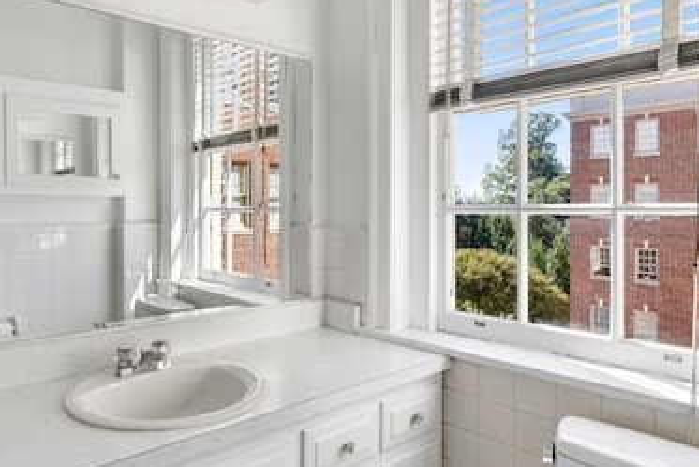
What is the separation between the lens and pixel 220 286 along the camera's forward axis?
1763mm

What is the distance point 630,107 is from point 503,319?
689mm

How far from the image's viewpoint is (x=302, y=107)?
1968 mm

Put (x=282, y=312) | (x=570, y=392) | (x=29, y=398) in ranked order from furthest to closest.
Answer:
(x=282, y=312)
(x=570, y=392)
(x=29, y=398)

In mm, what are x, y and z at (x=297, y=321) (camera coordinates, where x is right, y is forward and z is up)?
(-190, 1953, -306)

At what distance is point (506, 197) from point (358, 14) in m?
0.82

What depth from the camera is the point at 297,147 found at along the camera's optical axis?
6.43ft

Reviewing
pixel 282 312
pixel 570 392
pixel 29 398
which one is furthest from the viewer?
pixel 282 312

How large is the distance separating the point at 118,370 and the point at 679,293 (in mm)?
1394

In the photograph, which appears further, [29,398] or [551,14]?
[551,14]

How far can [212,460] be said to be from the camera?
113cm

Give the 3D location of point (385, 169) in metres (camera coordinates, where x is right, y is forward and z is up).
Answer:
(0.11, 1.88, 0.22)

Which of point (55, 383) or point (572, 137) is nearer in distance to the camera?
point (55, 383)

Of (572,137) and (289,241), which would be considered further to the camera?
(289,241)

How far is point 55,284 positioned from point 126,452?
622 mm

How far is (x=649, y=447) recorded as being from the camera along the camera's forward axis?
1.22m

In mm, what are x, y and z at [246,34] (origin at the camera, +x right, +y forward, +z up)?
(-342, 1782, 651)

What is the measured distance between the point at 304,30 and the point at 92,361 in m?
1.29

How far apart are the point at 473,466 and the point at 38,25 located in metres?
1.67

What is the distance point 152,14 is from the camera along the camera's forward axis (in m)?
1.55

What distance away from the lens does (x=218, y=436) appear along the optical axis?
1095 millimetres

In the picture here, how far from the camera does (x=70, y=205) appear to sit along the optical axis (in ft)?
4.71

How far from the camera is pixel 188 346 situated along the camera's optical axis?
64.5 inches
